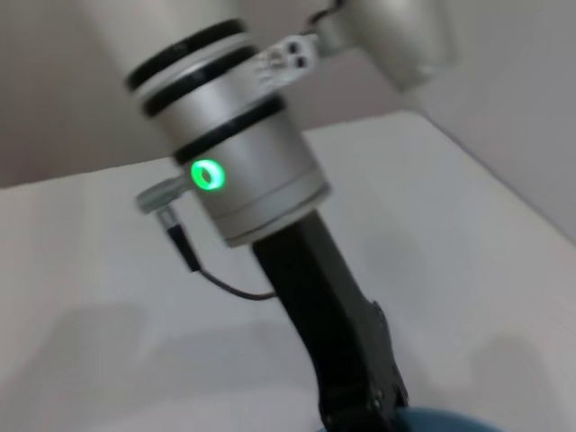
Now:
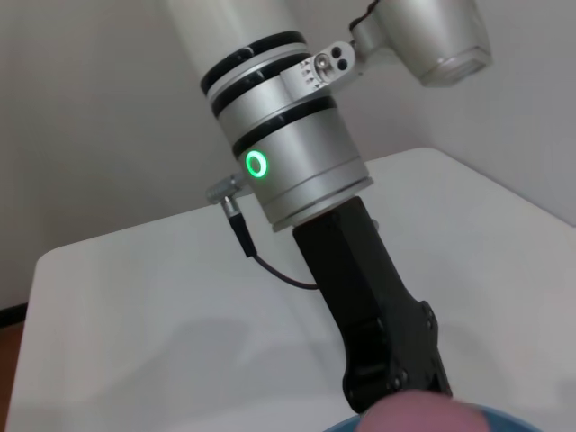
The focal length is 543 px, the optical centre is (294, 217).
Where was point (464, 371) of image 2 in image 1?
[423, 403]
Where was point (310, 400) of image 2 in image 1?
[249, 419]
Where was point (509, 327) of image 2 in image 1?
[477, 354]
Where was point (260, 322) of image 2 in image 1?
[204, 312]
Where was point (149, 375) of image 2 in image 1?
[70, 364]
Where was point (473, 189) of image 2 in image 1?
[457, 177]
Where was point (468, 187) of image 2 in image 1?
[451, 174]
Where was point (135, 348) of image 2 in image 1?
[58, 327]
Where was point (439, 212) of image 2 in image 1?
[417, 201]
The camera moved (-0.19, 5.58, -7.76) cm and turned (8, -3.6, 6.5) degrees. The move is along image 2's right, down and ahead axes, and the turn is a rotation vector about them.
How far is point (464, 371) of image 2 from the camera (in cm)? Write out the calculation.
Match in image 1: (423, 403)
Lens distortion: small
Without the rotation = (423, 403) rotated by (-8, 3.6, -6.5) degrees = (495, 477)
Disparity in y = 477 - 371 = 106 px
Pixels from centre = 477 - 217 = 260 px
Depth = (focal length · move down - pixels from centre · move ahead) / disparity = (543 · 5.58 - 260 · (-7.76)) / 106 = (3029.94 - (-2017.6)) / 106 = 5047.54 / 106 = 47.6 cm
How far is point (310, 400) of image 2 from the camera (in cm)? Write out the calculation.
Match in image 1: (249, 419)
Lens distortion: small
Without the rotation = (249, 419) rotated by (-8, 3.6, -6.5) degrees = (310, 512)
Disparity in y = 512 - 400 = 112 px
Pixels from centre = 512 - 217 = 295 px
Depth = (focal length · move down - pixels from centre · move ahead) / disparity = (543 · 5.58 - 295 · (-7.76)) / 112 = (3029.94 - (-2289.2)) / 112 = 5319.14 / 112 = 47.5 cm
